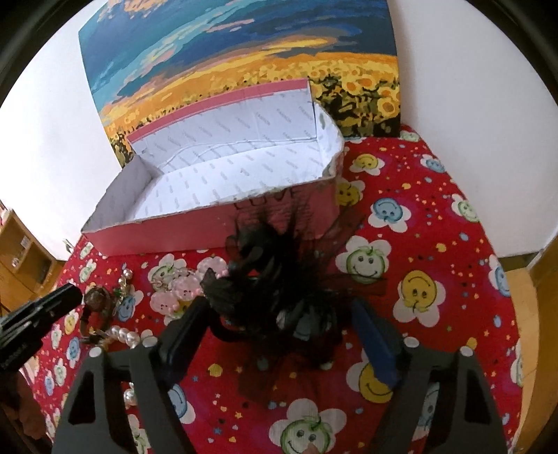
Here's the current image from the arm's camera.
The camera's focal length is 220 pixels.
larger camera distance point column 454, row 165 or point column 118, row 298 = Point column 454, row 165.
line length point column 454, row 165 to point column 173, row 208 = 470 millimeters.
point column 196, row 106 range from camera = 211 millimeters.
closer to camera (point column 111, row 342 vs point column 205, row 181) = Point column 111, row 342.
